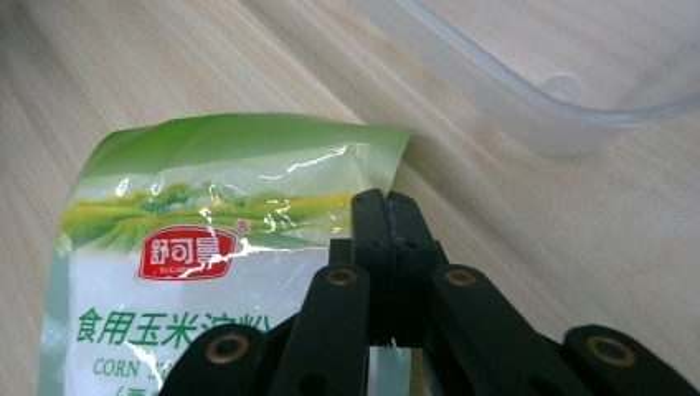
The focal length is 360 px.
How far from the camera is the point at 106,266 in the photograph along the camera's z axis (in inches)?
5.25

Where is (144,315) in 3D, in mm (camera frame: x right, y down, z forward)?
(-70, 40, 122)

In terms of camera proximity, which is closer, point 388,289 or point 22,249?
point 388,289

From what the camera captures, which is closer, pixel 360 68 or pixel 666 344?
pixel 666 344

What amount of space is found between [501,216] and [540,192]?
0.01 metres

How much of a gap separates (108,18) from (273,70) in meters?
0.12

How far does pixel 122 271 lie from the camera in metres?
0.13

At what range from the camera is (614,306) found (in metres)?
0.11

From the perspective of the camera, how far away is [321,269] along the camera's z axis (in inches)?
2.99

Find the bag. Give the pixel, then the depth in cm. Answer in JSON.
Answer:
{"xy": [207, 248], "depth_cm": 12.5}

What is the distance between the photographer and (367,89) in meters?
0.14

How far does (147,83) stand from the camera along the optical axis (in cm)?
17.9

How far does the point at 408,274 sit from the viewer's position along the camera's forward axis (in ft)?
0.26

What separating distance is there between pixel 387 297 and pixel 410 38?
0.341 ft

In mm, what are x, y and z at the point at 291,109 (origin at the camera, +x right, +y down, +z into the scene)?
(-24, -38, 150)

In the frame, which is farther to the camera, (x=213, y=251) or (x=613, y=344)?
(x=213, y=251)

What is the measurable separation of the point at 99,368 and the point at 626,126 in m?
0.19

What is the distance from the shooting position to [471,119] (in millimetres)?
127
